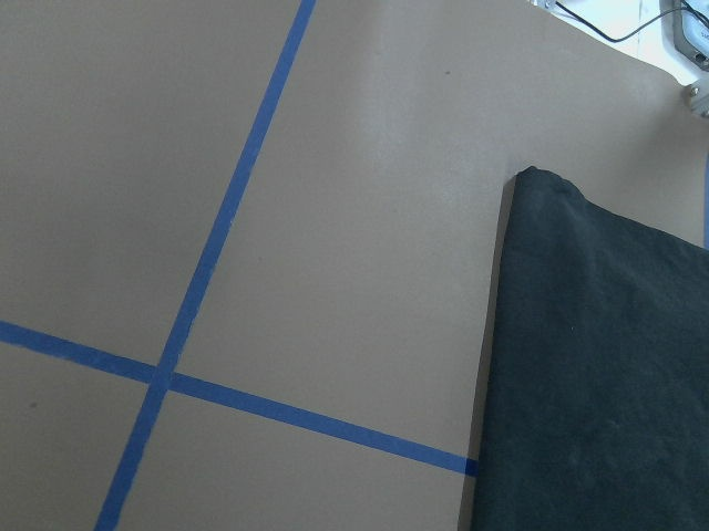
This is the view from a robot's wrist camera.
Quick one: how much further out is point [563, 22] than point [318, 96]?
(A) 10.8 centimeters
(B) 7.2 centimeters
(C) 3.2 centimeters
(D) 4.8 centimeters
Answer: (A) 10.8 centimeters
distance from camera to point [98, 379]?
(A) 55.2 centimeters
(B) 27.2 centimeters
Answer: (B) 27.2 centimeters
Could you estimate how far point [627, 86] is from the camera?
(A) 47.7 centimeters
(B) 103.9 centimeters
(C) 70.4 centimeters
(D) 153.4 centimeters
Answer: (A) 47.7 centimeters
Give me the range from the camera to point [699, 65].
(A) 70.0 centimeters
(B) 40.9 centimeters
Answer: (A) 70.0 centimeters
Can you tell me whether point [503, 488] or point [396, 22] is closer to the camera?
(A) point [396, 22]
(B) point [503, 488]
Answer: (B) point [503, 488]
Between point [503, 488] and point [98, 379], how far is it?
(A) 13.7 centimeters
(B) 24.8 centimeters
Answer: (B) 24.8 centimeters
